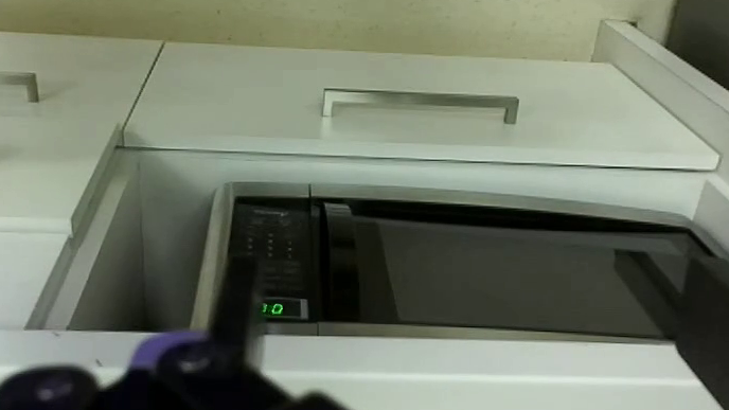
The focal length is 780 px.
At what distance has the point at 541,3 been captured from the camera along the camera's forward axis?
1220mm

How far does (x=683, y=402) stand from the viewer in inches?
19.86

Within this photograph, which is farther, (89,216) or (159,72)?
(159,72)

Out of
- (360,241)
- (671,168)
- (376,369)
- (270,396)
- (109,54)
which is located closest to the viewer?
(270,396)

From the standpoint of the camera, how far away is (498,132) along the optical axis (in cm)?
89.7

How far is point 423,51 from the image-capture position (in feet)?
4.050

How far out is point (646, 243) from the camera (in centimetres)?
83.5

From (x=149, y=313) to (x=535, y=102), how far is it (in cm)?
54.7

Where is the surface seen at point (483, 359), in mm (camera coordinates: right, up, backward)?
(74, -97, -490)

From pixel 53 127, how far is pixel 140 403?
737 millimetres

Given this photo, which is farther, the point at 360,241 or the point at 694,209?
the point at 694,209

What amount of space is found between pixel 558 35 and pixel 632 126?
33.0cm

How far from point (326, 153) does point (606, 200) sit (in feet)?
1.064

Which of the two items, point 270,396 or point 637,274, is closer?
point 270,396

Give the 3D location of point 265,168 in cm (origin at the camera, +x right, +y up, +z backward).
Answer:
(-10.5, 3.8, -81.5)

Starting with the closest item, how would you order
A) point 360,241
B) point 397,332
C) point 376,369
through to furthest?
point 376,369
point 397,332
point 360,241

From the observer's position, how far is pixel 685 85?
101.3 centimetres

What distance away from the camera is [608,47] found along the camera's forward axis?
4.008 feet

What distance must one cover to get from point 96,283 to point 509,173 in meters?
0.451

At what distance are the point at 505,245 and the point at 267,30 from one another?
0.587 metres

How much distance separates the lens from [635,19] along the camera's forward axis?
124.7cm

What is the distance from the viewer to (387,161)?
0.830 m

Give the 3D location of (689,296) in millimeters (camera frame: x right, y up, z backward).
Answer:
(65, -18, -160)
